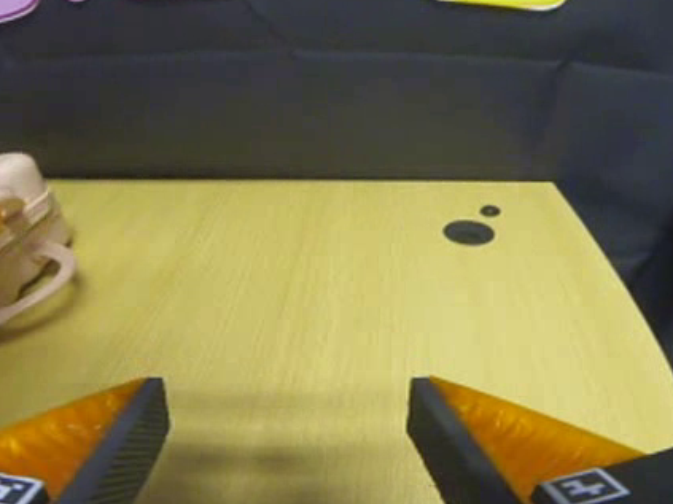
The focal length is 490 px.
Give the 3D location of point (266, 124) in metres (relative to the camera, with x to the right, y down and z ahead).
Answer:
(-0.082, -0.172, 0.556)

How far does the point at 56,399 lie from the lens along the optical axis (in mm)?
301

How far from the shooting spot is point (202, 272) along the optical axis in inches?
17.58

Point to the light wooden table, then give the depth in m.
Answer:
[293, 288], 0.430 m

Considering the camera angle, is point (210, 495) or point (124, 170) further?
point (124, 170)

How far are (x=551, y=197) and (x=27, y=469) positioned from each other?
2.029 feet

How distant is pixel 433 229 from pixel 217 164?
28.9 cm

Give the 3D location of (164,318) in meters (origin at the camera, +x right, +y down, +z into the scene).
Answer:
(-0.145, 0.066, 0.390)

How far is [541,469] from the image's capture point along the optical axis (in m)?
0.09

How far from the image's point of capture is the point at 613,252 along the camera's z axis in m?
0.74

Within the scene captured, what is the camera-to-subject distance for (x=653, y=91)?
510 millimetres

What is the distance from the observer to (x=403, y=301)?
413 mm

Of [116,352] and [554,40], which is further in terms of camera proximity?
[554,40]

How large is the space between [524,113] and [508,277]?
0.836 feet

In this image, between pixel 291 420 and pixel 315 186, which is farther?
pixel 315 186

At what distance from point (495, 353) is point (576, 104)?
0.40 metres

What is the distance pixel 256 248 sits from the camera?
0.48 metres

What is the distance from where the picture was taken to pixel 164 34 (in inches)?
17.56
